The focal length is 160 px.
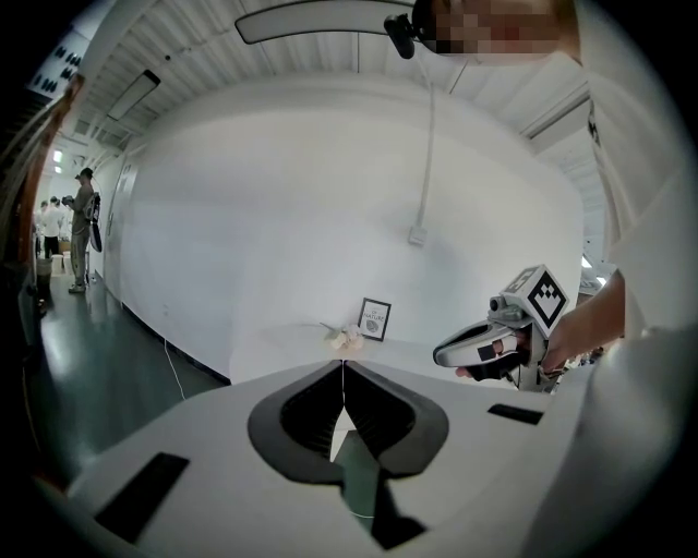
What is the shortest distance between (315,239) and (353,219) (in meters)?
0.230

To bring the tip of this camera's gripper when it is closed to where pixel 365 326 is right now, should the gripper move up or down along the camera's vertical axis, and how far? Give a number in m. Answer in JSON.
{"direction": "down", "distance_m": 0.197}

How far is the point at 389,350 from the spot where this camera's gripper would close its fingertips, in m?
0.737

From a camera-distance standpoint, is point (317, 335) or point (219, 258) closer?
point (317, 335)

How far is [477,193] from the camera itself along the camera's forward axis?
795 millimetres

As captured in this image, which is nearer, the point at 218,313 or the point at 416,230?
the point at 416,230

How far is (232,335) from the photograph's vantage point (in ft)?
3.067

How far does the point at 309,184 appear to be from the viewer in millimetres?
842

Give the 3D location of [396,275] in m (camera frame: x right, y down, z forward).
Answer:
(0.259, -0.020, 0.855)

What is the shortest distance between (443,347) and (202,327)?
1439 mm

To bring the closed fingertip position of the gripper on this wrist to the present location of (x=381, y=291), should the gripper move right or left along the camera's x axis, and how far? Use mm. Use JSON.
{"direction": "right", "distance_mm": 170}

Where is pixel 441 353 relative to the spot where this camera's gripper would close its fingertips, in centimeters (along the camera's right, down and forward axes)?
(11.6, 4.6, 8.0)

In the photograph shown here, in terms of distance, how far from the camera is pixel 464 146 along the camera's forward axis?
2.530ft

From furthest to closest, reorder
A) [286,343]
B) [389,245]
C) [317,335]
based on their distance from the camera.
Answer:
[389,245] → [317,335] → [286,343]

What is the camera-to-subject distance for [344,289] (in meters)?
0.875

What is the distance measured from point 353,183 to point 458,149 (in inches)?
29.49

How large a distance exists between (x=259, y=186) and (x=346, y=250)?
672 mm

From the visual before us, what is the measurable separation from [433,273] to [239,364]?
3.131 ft

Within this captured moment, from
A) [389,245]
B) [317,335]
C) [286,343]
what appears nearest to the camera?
[286,343]

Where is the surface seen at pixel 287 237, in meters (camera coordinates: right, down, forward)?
(-0.336, -0.234, 0.870)

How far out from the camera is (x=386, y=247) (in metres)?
0.849

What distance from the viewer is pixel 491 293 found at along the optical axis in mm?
834

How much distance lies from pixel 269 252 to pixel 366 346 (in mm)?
727

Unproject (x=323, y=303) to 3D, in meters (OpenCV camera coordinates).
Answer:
(-0.134, 0.135, 0.886)

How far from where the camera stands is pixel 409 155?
2.627 ft

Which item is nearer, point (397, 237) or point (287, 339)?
point (287, 339)

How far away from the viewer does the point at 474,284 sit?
2.744ft
